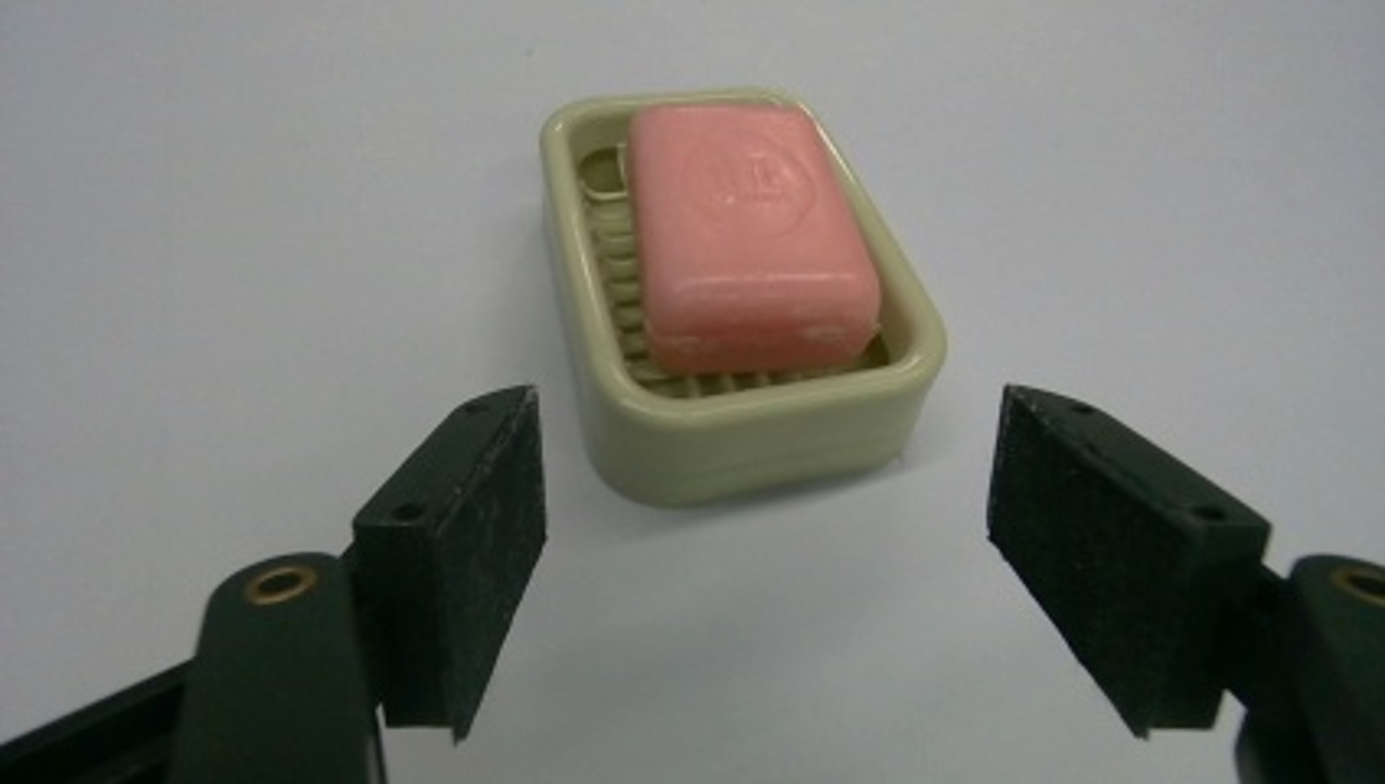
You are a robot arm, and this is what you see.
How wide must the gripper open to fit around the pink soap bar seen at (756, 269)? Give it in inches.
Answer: roughly 2.0 in
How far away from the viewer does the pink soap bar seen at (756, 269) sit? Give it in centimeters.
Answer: roughly 15.7 cm
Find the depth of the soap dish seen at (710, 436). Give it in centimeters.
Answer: roughly 14.9 cm
